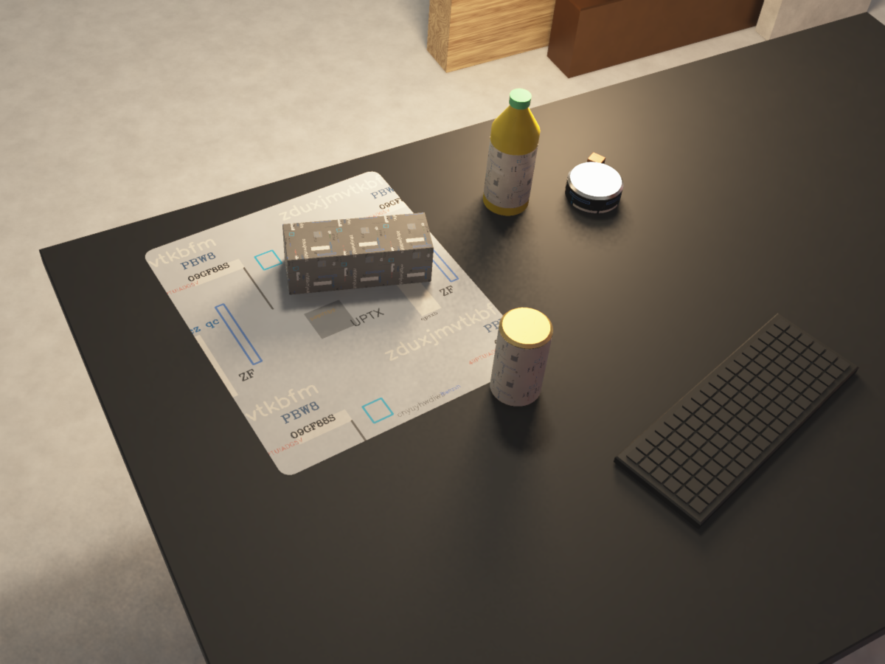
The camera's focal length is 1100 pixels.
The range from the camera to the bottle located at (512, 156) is 1.55 m.
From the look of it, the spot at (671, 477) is 1.32 m from the camera.
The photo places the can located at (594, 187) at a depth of 1.63 m.
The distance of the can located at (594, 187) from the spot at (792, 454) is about 0.50 m.
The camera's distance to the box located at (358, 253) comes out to 1.46 m.
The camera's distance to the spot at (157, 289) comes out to 1.49 m.
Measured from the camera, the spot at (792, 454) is 1.37 m away.
